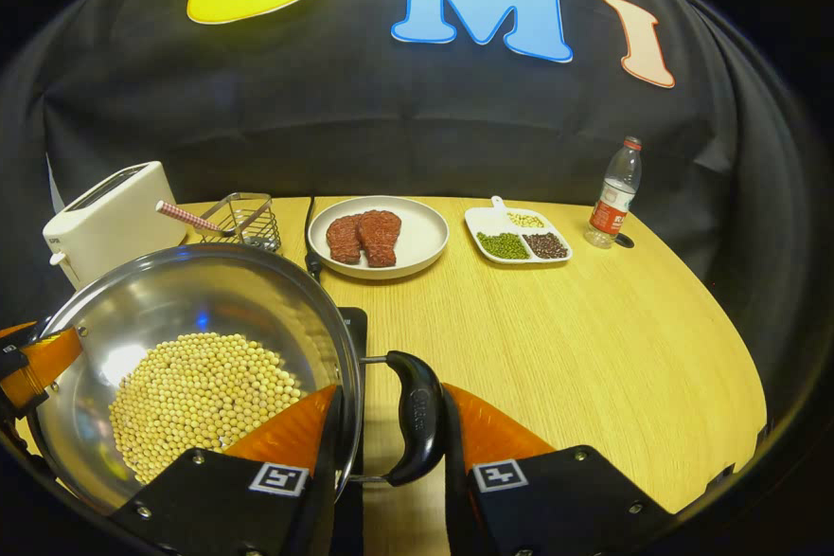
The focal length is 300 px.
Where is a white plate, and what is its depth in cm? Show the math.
Pixel: (421, 243)
Opposite edges: (308, 237), (447, 237)
Span in pixels = 447 - 308 = 139 px
Actual span ≈ 21.2 cm
Distance = focal length · actual span / span in pixels = 300 · 21.2 / 139 = 45.8 cm
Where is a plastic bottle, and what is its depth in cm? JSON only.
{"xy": [623, 174], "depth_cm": 36.6}
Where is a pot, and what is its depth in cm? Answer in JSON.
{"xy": [198, 288], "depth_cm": 21.8}
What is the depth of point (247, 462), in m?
0.061
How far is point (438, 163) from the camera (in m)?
0.563
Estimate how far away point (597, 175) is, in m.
0.535
